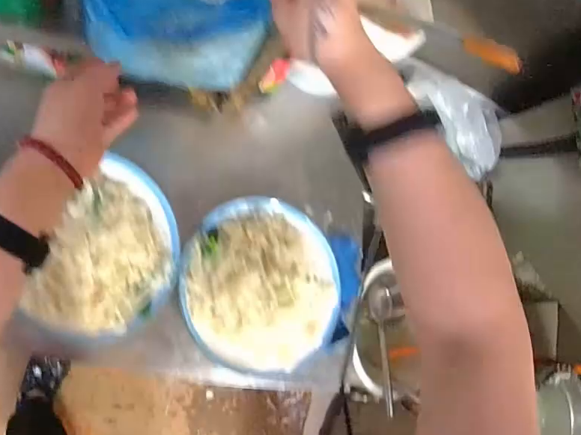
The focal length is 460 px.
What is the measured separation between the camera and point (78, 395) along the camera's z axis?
3.829 ft

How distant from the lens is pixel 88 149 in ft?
1.130

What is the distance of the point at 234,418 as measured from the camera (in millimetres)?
1377

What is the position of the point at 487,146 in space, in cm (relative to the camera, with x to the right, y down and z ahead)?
(50.7, -16.6, 107.3)

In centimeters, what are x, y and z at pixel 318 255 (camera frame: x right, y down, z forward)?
(4.1, 5.4, 67.3)

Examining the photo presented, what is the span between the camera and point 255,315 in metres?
0.601

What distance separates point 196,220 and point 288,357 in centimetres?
23.7

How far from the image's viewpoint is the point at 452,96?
3.610 feet

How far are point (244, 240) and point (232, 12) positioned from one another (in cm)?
30.0

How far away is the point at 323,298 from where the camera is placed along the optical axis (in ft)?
2.133

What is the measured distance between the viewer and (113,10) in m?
0.439

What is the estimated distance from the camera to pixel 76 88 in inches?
12.93

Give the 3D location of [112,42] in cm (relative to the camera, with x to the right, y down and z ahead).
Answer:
(-19.1, -20.1, 46.6)

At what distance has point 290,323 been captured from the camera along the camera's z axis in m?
0.623
